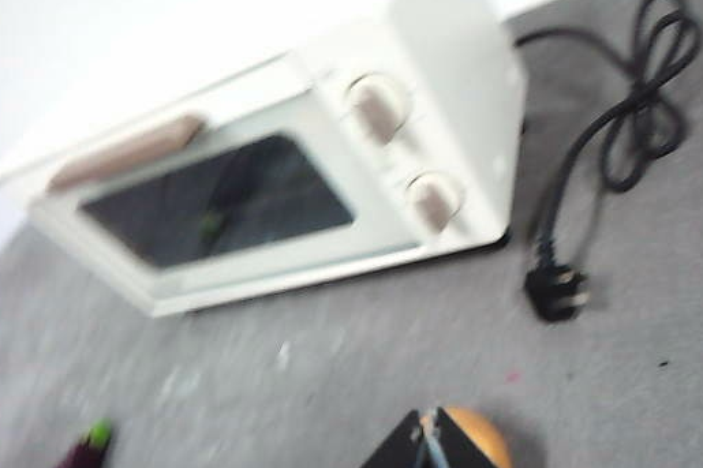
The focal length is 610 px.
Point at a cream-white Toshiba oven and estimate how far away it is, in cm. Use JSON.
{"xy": [272, 141], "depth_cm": 40.1}
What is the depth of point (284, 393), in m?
0.478
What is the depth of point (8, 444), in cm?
61.1
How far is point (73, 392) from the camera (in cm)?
62.1
